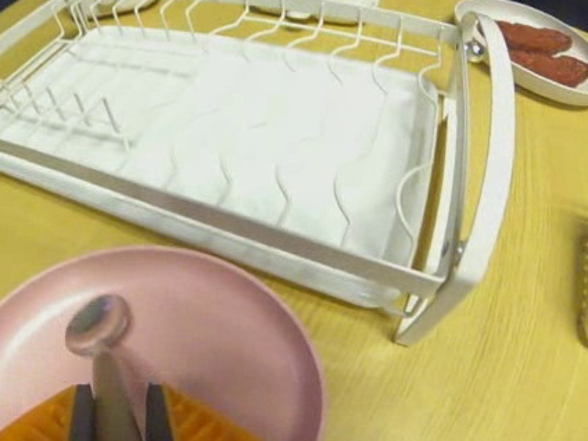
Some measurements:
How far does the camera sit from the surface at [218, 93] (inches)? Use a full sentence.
In camera coordinates, the surface at [218, 93] has a depth of 14.4in.
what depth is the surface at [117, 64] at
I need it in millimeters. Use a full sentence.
Seen from the camera, the surface at [117, 64] lies at a depth of 397mm.
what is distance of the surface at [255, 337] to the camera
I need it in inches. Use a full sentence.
The range from the camera to the surface at [255, 337] is 9.2in.
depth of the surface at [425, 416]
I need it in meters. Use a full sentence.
The camera sees the surface at [425, 416] at a depth of 0.215m.
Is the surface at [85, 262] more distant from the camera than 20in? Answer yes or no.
No.
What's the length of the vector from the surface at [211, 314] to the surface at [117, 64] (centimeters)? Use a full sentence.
In the real scene, the surface at [211, 314] and the surface at [117, 64] are separated by 30.7cm, point to point.
